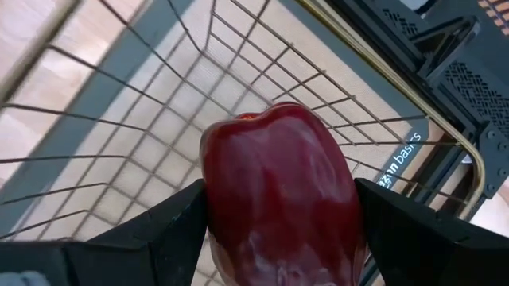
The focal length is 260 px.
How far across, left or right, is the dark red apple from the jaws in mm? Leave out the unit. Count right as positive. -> -3
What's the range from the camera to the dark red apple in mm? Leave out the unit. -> 83
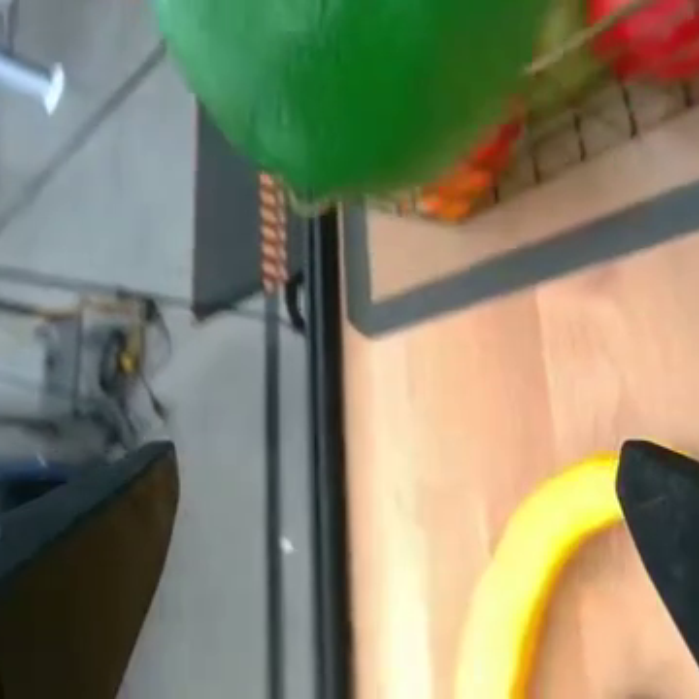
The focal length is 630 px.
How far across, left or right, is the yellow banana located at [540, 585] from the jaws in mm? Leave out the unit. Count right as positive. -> 80
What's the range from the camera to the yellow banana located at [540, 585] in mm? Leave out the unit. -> 297
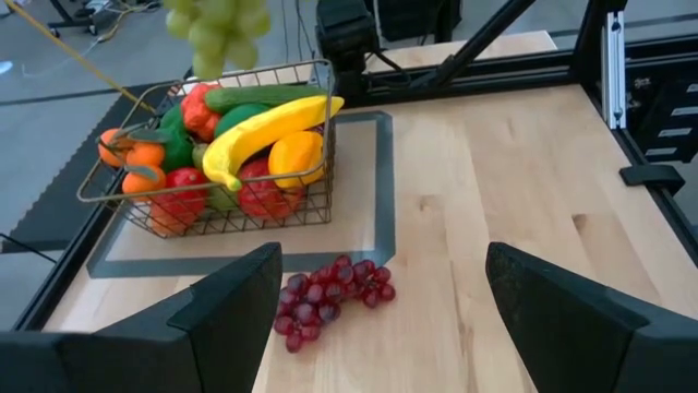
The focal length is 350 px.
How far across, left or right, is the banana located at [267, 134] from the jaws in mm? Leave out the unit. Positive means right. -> -105
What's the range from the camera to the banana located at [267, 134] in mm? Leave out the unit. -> 393
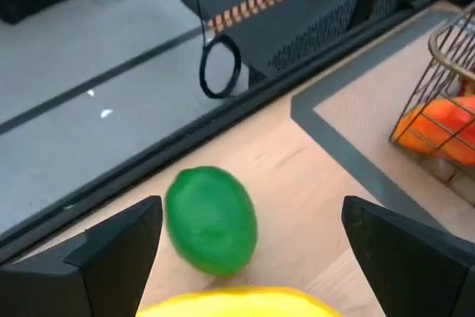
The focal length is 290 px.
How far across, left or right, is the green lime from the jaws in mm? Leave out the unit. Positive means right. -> -19
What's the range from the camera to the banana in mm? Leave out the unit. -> 189
